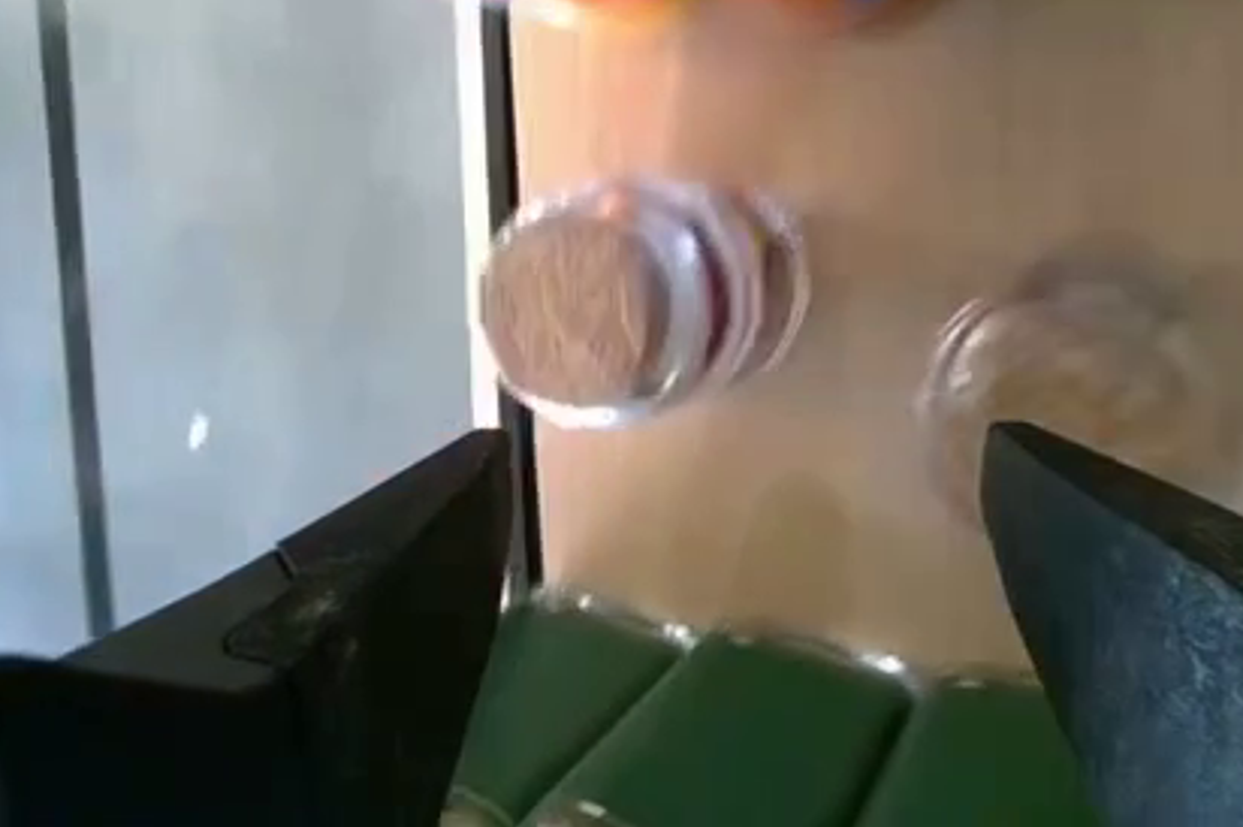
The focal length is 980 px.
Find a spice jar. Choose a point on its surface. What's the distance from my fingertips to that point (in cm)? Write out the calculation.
Where the fingertips would meet: at (755, 466), depth ≈ 11.0 cm
Spice jar: at (647, 285), depth ≈ 14.0 cm
Ahead = object depth − fingertip depth = 14.0 − 11.0 = 3.0 cm
Right of the fingertips ≈ -1.3 cm
Down from the fingertips ≈ -2.0 cm
Straight-line distance = √(ahead² + right² + down²) = √(3.0² + (-1.3)² + (-2.0)²) = 3.8 cm
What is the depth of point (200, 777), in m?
0.05
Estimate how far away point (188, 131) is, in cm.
144.3
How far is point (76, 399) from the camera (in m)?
1.63
